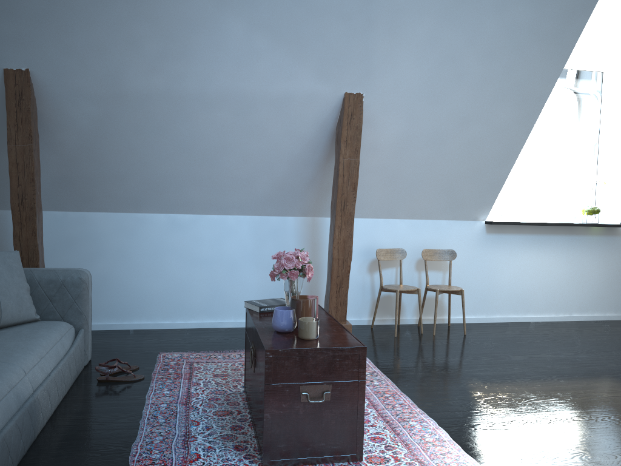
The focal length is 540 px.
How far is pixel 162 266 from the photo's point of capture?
4.42 metres

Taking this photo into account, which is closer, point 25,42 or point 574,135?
point 25,42

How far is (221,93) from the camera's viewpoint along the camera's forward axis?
12.2ft

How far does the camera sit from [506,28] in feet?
12.0

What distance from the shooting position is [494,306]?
16.6ft

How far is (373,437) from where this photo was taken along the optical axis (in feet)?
8.17

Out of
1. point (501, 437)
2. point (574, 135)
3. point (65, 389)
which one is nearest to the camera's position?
point (501, 437)

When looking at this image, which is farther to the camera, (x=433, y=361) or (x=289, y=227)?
(x=289, y=227)

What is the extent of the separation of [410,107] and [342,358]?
7.80 feet

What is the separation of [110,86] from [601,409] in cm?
355

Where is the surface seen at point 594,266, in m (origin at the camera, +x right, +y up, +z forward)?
(2.77, -0.33, 5.25)

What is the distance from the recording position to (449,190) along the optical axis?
4.65 meters

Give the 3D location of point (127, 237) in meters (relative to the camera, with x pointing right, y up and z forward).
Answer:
(-1.48, -0.04, 4.35)

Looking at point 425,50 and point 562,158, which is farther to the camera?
point 562,158

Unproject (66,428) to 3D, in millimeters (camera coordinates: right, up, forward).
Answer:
(-1136, -908, 2503)

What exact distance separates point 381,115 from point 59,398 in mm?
2801

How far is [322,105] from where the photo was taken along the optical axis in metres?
3.89

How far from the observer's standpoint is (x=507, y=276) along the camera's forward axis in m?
5.06

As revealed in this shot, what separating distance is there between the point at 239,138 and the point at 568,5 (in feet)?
7.96

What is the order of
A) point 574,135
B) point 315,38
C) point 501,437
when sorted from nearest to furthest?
point 501,437 < point 315,38 < point 574,135

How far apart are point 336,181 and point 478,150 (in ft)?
4.15

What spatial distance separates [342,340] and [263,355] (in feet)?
1.15

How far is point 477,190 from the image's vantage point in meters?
4.69
